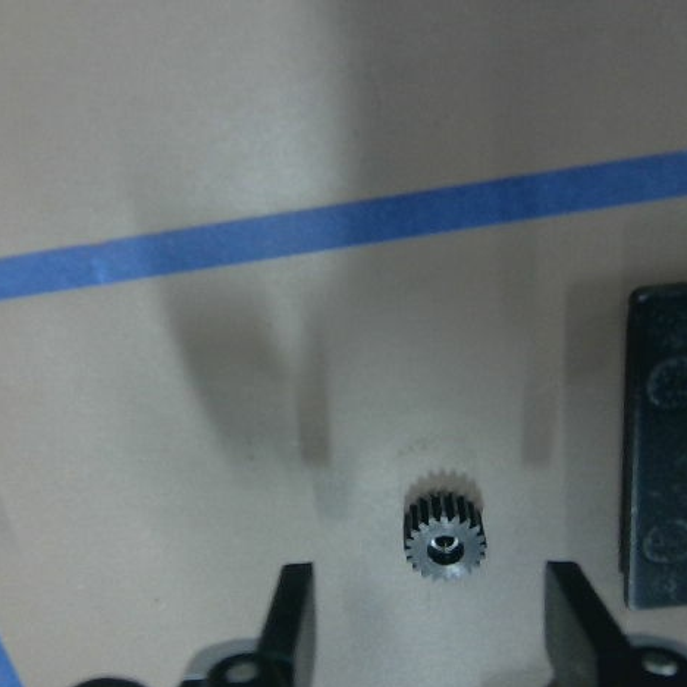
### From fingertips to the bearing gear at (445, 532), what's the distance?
2.1 centimetres

